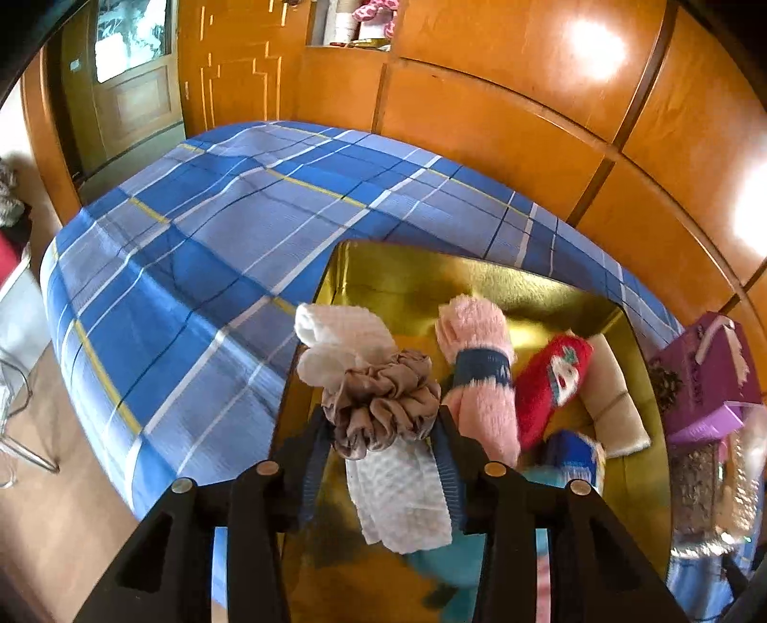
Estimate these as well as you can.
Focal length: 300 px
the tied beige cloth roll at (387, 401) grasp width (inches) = 1
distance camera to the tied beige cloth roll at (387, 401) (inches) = 4
